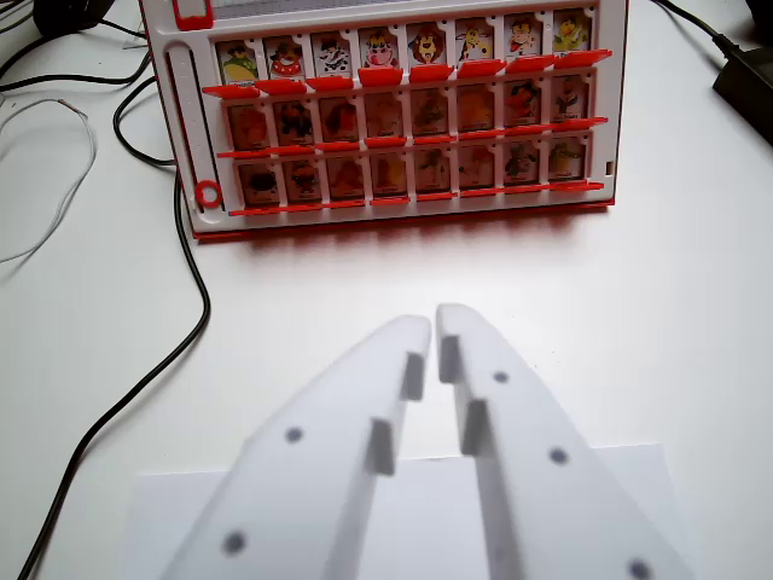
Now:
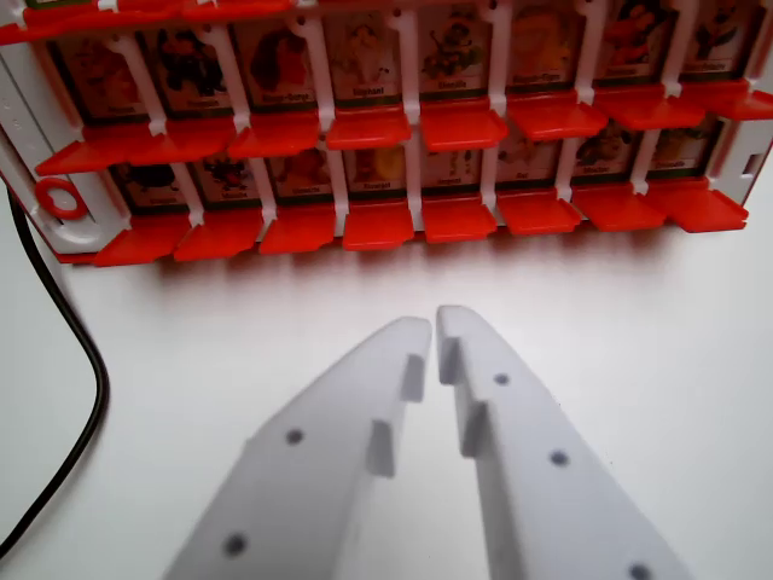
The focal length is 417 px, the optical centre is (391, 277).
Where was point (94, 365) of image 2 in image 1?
[204, 297]
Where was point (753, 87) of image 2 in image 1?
[594, 122]
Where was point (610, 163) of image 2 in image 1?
[526, 174]
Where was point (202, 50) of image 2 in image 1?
[303, 113]
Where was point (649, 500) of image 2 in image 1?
[585, 379]
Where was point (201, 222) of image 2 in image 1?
[286, 208]
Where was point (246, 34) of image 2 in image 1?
[326, 105]
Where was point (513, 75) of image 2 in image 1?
[462, 124]
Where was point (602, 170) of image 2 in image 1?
[522, 179]
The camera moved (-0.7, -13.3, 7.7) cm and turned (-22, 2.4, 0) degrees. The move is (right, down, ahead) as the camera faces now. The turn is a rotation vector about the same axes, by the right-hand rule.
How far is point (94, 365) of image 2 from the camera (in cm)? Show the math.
Same point in image 1: (204, 297)
Lens distortion: small
Corrected for the turn = (204, 297) rotated by (22, -2.4, 0) degrees = (171, 130)
Disparity in y = 130 - 365 = -235 px
Pixels from centre = 130 - 277 = -147 px
Depth = (focal length × move down - pixels from centre × move ahead) / disparity = (417 × (-13.3) - (-147) × 7.7) / (-235) = (-5546.1 - (-1131.9)) / (-235) = -4414.2 / (-235) = 18.8 cm
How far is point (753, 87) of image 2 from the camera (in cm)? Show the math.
Same point in image 1: (594, 122)
Lens distortion: small
Corrected for the turn = (594, 122) rotated by (22, -2.4, 0) degrees = (623, -97)
Disparity in y = -97 - 87 = -184 px
Pixels from centre = -97 - 277 = -374 px
Depth = (focal length × move down - pixels from centre × move ahead) / disparity = (417 × (-13.3) - (-374) × 7.7) / (-184) = (-5546.1 - (-2879.8)) / (-184) = -2666.3 / (-184) = 14.5 cm
